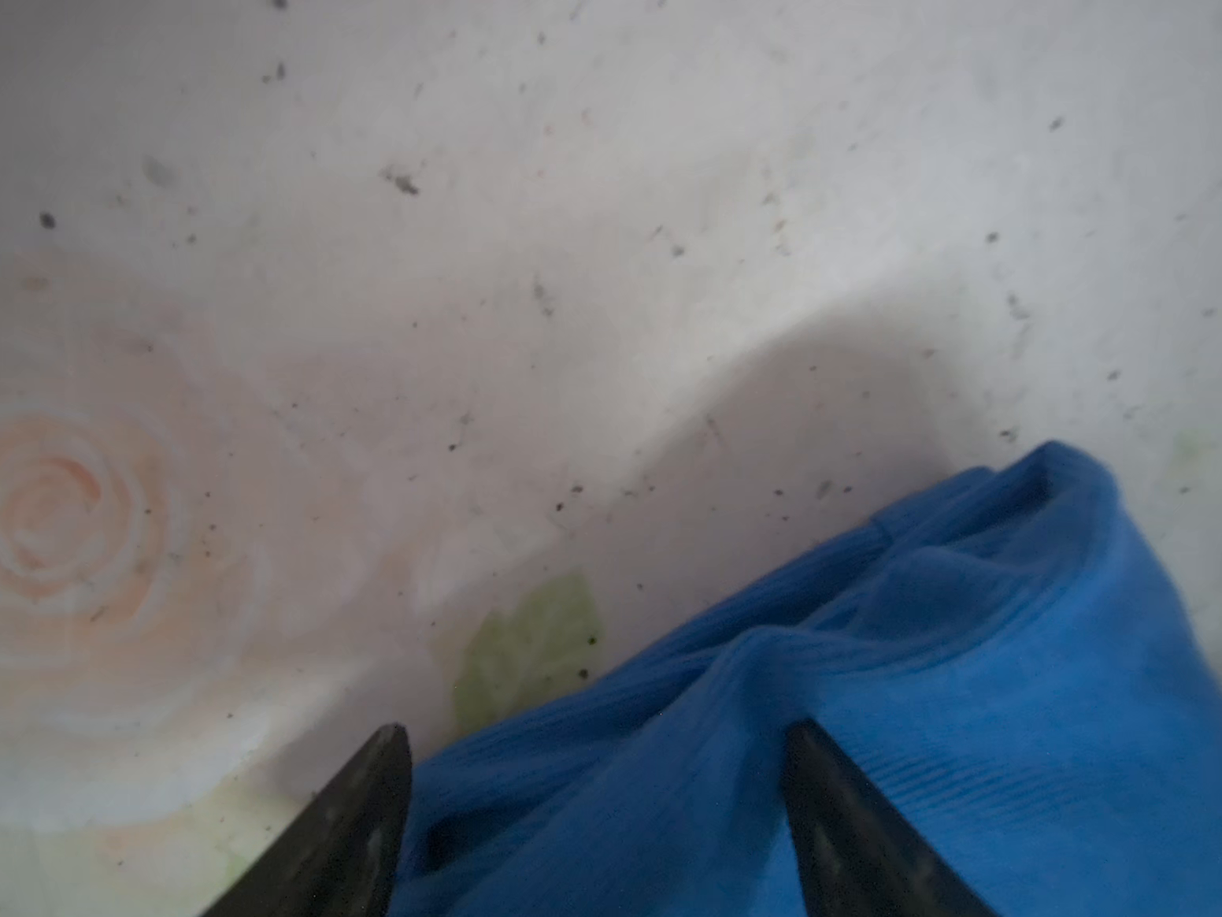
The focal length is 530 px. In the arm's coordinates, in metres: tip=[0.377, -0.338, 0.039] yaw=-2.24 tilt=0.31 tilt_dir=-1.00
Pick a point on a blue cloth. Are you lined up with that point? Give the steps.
Blue cloth: pixel (631, 762)
Spot straight below the gripper: (589, 715)
Gap right in the image ≈ 0.006 m
Gap up in the image ≈ 0.006 m, after correcting for the viewing angle (in raw pixels, the point is below the landing spot)
Image right, in the arm's axes = (cos(yaw), sin(yaw)) = (cos(-2.24), sin(-2.24)) = (-0.620, -0.784)
Image up, in the arm's axes = (-sin(yaw), cos(yaw)) = (0.784, -0.620)
Move = gap right × image right + gap up × image up = 0.006 × (-0.620, -0.784) + 0.006 × (0.784, -0.620) = (0.001, -0.008) m
Target = tip + move = (0.377, -0.338) + (0.001, -0.008) = (0.378, -0.346) m
Distance to move = √(0.001² + (-0.008)²) = 0.008 m
Lined up (within 0.02 m)? 0.008 < 0.02, so yes
